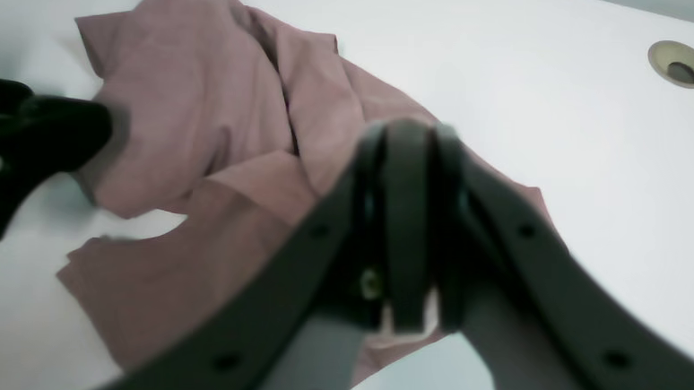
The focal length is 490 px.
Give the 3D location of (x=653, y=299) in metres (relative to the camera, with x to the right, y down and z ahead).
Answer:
(0.227, 0.078, 0.335)

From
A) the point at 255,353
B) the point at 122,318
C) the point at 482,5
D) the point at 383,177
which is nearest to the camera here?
the point at 255,353

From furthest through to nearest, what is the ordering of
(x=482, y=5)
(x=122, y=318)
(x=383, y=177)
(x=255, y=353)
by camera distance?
(x=482, y=5) → (x=122, y=318) → (x=383, y=177) → (x=255, y=353)

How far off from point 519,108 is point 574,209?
0.107 metres

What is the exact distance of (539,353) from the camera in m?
0.062

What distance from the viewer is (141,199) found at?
0.354 metres

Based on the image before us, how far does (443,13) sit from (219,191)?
29.0 centimetres

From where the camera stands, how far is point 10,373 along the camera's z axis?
31.2cm

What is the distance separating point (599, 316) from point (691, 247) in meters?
0.384

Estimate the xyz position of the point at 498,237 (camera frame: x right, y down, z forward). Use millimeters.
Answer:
(25, 7, 77)

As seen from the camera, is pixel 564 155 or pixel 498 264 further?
pixel 564 155

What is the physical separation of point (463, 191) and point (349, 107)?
0.968 ft

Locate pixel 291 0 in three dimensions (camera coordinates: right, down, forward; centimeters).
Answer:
(-5.0, -18.6, 48.1)

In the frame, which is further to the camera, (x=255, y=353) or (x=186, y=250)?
(x=186, y=250)

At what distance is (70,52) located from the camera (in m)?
0.436

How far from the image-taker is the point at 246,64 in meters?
0.361

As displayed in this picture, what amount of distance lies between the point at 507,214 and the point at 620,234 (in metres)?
0.338

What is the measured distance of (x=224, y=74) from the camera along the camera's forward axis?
0.356 metres

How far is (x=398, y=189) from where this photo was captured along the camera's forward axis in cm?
9.4

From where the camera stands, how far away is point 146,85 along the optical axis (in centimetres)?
35.0

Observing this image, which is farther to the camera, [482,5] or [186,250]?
[482,5]

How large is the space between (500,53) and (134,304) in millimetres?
368

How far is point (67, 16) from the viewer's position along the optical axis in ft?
1.498
